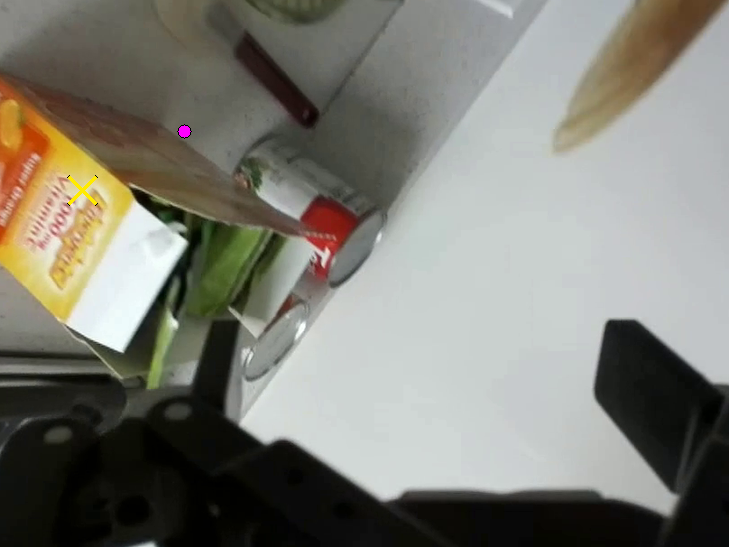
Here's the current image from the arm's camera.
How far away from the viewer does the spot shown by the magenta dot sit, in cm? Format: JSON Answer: {"result_cm": 42.3}
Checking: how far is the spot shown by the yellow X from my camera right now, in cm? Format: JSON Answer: {"result_cm": 26.1}
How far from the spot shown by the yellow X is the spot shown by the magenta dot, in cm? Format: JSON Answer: {"result_cm": 17.3}
